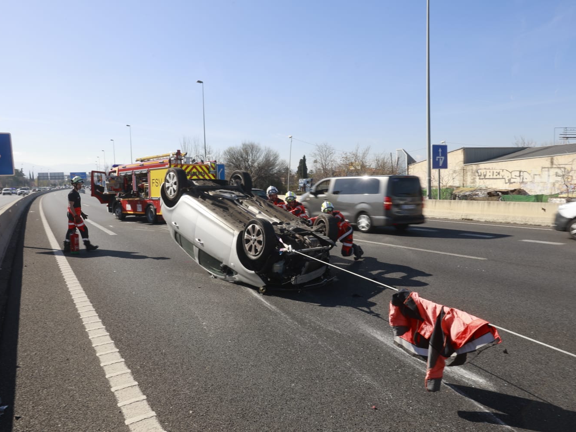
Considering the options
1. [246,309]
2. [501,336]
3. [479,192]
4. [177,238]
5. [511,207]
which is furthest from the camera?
[479,192]

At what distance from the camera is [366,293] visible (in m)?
6.16

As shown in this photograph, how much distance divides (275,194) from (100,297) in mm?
4715

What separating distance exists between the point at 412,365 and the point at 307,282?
282 cm

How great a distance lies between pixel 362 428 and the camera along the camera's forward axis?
2836 mm

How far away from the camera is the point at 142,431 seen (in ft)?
9.27

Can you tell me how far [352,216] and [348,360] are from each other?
9947 millimetres

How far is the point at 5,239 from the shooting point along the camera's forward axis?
12.0 meters

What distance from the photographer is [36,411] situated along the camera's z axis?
3.10 meters

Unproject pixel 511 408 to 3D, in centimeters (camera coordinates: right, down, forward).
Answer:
(167, 144, 311)

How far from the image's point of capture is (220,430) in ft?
9.28

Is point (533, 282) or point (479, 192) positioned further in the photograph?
point (479, 192)

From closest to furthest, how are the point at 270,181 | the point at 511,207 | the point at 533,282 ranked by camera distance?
the point at 533,282 → the point at 511,207 → the point at 270,181

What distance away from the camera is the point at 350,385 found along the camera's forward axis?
3435 millimetres

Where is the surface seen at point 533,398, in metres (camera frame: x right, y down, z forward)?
(1.91, 1.42, 3.23)

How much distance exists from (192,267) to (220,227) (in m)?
1.87

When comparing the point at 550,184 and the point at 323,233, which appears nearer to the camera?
the point at 323,233

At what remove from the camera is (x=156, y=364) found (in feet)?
12.7

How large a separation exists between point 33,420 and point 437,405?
294cm

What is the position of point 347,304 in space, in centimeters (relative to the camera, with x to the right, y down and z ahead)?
(81, 120, 564)

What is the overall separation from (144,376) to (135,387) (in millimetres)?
196

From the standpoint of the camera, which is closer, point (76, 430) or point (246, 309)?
point (76, 430)

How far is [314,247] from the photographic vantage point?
21.0 feet
